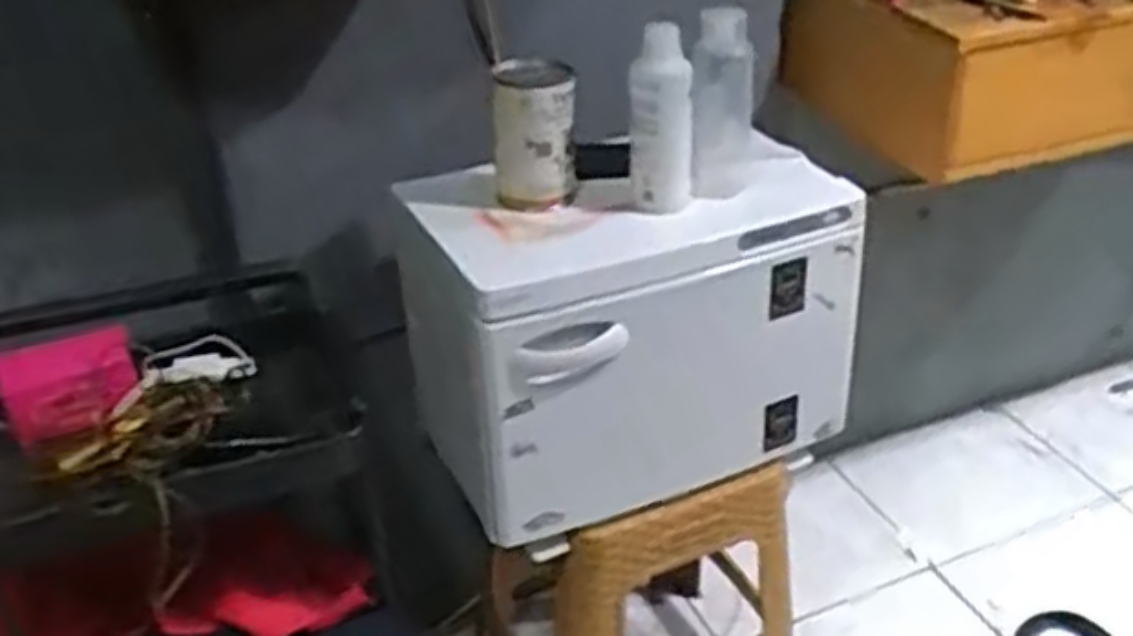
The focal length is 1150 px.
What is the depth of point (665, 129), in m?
1.170
